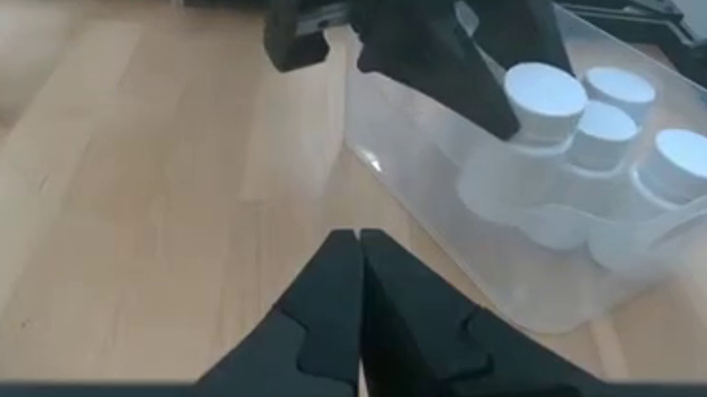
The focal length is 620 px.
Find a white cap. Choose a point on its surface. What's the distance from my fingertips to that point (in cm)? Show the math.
Where the fingertips would meet: at (355, 276), depth ≈ 10.9 cm
White cap: at (544, 90), depth ≈ 27.3 cm
Forward = object depth - fingertip depth = 27.3 - 10.9 = 16.4 cm
Right of the fingertips ≈ 10.0 cm
Down from the fingertips ≈ -5.4 cm
Straight-line distance = √(forward² + right² + down²) = √(16.4² + 10.0² + (-5.4)²) = 20.0 cm
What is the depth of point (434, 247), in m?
0.33
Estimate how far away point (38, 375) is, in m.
0.25
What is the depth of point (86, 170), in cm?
34.9
